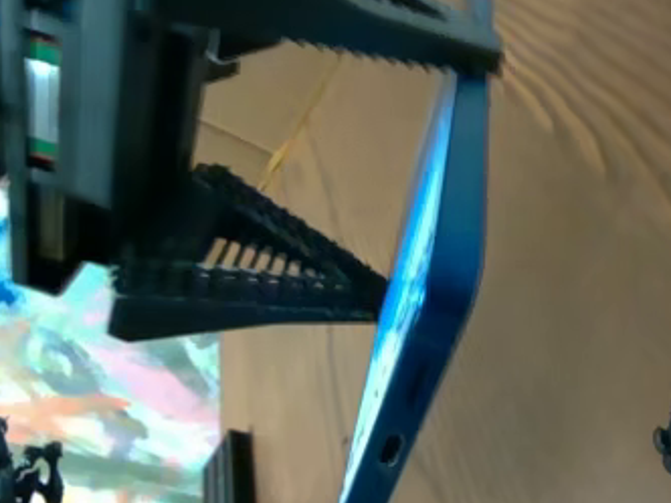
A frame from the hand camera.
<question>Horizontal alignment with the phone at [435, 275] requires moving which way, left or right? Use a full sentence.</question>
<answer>With the gripper as reference, the phone at [435, 275] sits to the right.</answer>
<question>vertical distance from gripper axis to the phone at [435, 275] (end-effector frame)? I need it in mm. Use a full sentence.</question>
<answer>Aligning the fingers with the phone at [435, 275], as seen in the wrist camera, takes a vertical move of 23 mm up.</answer>
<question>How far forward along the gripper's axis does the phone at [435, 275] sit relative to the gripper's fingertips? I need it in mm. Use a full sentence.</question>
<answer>Projected onto the approach axis, the distance from the fingertips to the phone at [435, 275] comes to 10 mm.</answer>
